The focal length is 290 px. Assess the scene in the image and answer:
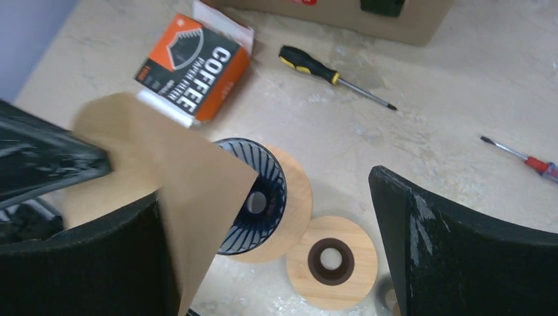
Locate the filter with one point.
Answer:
[164,165]

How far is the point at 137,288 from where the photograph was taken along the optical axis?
0.084 metres

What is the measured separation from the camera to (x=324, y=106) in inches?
17.50

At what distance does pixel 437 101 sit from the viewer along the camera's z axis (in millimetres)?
417

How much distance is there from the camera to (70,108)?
0.526 meters

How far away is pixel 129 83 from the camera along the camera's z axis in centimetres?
51.4

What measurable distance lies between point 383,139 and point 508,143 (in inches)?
6.56

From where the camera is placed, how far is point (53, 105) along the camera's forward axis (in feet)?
1.753

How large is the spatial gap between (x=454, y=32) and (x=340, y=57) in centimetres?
17.4

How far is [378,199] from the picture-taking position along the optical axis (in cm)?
13.2

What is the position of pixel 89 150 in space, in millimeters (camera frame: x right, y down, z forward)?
(-96, -6, 140)

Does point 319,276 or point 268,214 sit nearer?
point 268,214

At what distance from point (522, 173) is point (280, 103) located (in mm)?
352

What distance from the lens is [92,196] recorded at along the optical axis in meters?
0.150

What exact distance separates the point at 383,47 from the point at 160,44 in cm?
35.4

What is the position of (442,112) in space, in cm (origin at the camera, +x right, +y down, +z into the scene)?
(23.0, -7.2, 41.3)

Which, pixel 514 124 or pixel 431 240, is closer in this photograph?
pixel 431 240

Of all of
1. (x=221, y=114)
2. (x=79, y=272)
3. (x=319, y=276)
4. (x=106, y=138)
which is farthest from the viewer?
(x=221, y=114)
